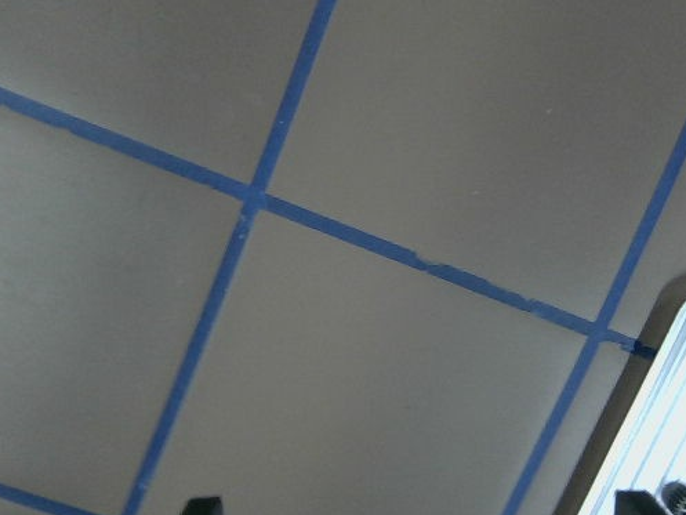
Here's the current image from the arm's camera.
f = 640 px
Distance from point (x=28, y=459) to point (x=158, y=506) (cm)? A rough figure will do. approximately 9 centimetres
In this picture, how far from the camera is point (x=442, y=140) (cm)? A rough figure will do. approximately 38 centimetres
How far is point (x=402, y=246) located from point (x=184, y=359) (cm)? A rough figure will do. approximately 15 centimetres
